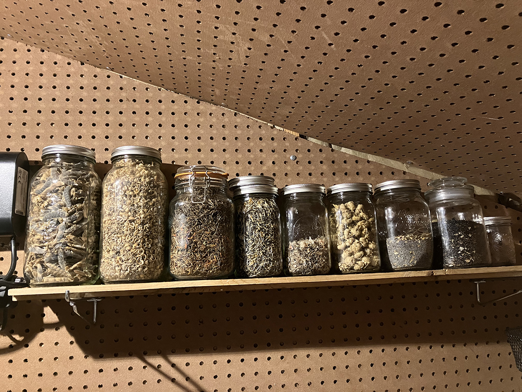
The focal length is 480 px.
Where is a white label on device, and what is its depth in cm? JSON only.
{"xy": [21, 191], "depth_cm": 85.0}
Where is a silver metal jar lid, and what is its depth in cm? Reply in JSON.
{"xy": [68, 150], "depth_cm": 81.7}
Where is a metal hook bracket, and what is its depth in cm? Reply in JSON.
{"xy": [75, 308], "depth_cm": 80.0}
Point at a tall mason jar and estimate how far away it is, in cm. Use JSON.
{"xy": [63, 219], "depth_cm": 76.5}
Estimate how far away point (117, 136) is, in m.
0.945
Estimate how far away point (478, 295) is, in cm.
102.3
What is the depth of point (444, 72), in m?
0.742
